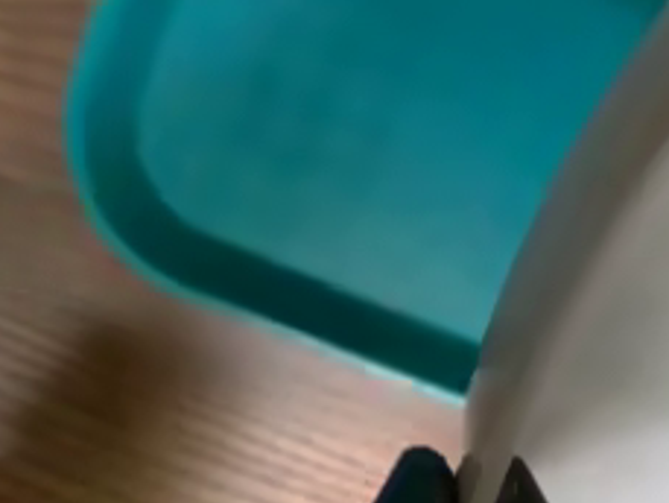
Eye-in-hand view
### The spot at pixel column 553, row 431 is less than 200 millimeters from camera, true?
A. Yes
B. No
A

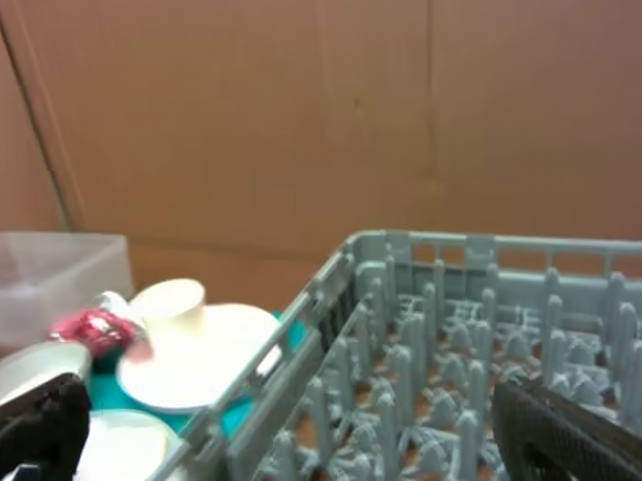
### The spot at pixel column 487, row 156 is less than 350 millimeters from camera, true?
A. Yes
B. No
B

